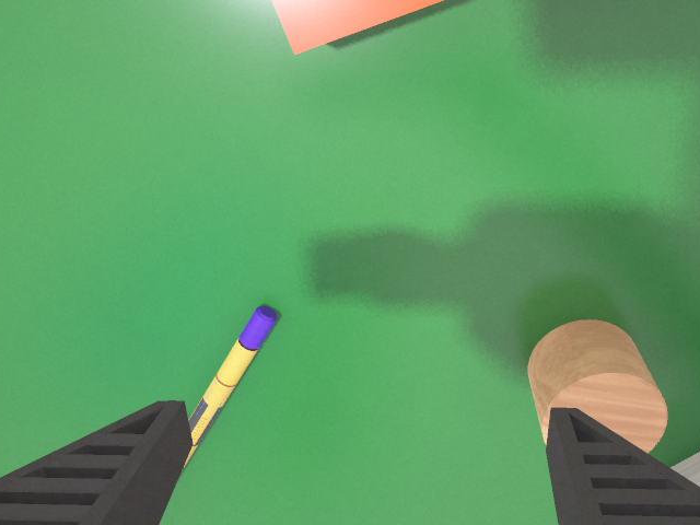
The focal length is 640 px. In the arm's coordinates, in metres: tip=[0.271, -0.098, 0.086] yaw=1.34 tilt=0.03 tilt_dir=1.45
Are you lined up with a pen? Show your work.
Pen: at (230, 373)
Going straight down, the gripper lands at: (397, 177)
Gap right in the image ≈ -0.058 m
Gap up in the image ≈ -0.070 m
Image right, in the arm's axes = (cos(yaw), sin(yaw)) = (cos(1.34), sin(1.34)) = (0.229, 0.973)
Image up, in the arm's axes = (-sin(yaw), cos(yaw)) = (-0.973, 0.229)
Move = gap right * image right + gap up * image up = -0.058 * (0.229, 0.973) + (-0.070) * (-0.973, 0.229) = (0.055, -0.072) m
Target = tip + move = (0.271, -0.098) + (0.055, -0.072) = (0.326, -0.170) m
Distance to move = sqrt(0.055^2 + (-0.072)^2) = 0.091 m
Lined up (within 0.02 m)? 0.091 >= 0.02, so no
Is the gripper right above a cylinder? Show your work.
Cylinder: at (597, 381)
Going straight down, the gripper lands at: (397, 177)
Gap right in the image ≈ 0.062 m
Gap up in the image ≈ -0.054 m
Image right, in the arm's axes = (cos(yaw), sin(yaw)) = (cos(1.34), sin(1.34)) = (0.229, 0.973)
Image up, in the arm's axes = (-sin(yaw), cos(yaw)) = (-0.973, 0.229)
Move = gap right * image right + gap up * image up = 0.062 * (0.229, 0.973) + (-0.054) * (-0.973, 0.229) = (0.067, 0.048) m
Target = tip + move = (0.271, -0.098) + (0.067, 0.048) = (0.338, -0.050) m
Distance to move = sqrt(0.067^2 + 0.048^2) = 0.082 m
Lined up (within 0.02 m)? 0.082 >= 0.02, so no
